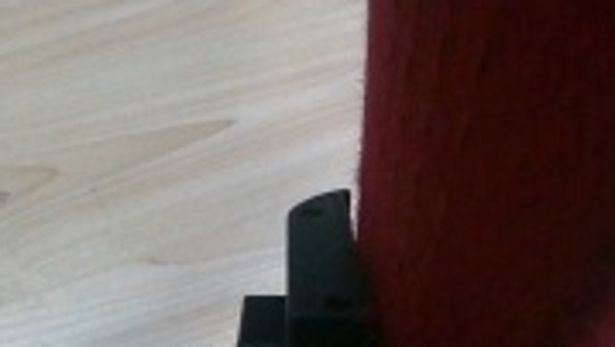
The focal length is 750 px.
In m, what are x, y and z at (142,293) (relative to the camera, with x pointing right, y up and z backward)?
(-0.055, -0.040, -0.246)

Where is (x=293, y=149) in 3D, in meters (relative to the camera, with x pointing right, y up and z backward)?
(-0.006, 0.009, -0.299)

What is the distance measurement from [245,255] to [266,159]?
0.047 meters

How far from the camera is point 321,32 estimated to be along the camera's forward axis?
34.9cm

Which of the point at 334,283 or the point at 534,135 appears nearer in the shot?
the point at 534,135

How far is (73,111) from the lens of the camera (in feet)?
0.963

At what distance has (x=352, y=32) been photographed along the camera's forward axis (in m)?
0.352

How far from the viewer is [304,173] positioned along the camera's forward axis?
0.955ft

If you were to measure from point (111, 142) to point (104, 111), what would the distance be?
1.7cm

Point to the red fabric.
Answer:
(589, 128)

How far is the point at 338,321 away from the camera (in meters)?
0.085

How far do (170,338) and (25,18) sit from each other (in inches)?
6.55

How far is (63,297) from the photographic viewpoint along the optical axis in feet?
0.788

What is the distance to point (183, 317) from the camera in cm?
24.2

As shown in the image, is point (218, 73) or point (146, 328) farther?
point (218, 73)

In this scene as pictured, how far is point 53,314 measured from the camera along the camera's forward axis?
0.774 feet

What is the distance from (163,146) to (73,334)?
3.38 inches

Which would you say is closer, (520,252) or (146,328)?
(520,252)
